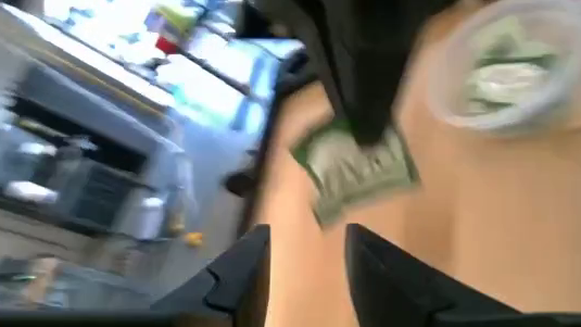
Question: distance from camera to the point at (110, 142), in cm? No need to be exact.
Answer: Approximately 382 centimeters

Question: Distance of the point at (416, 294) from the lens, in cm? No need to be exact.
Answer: Approximately 6 centimeters

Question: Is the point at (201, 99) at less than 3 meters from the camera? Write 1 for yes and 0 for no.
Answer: 0

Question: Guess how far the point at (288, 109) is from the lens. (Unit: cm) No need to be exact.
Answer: Approximately 58 centimeters

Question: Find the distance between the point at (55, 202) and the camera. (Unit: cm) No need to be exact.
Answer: Approximately 267 centimeters

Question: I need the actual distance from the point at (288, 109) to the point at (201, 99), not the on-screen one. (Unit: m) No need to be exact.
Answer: Approximately 3.72 meters

